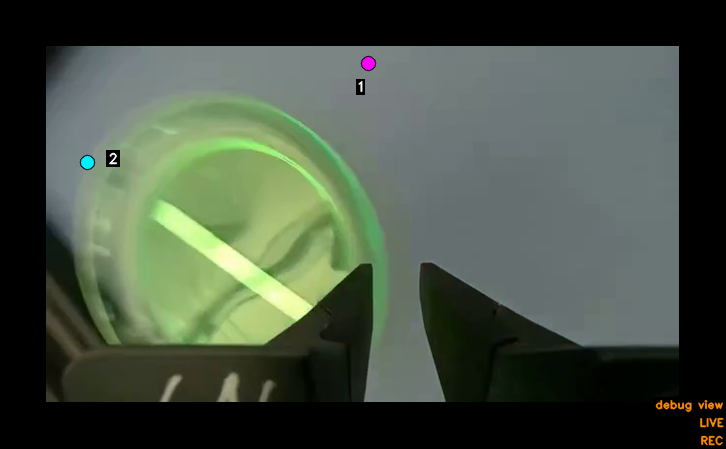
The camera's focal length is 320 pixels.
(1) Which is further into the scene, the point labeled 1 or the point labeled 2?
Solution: The point labeled 2, it's more distant.
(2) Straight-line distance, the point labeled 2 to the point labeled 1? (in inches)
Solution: They're about 5.3 inches apart.
